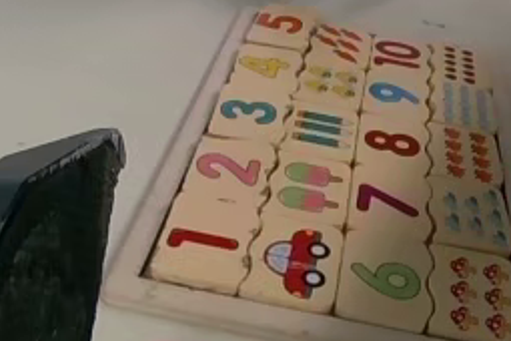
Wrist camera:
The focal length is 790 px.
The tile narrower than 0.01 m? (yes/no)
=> no
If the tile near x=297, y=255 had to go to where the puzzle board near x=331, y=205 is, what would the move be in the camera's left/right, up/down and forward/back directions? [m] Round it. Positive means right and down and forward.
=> +0.01, -0.01, +0.02
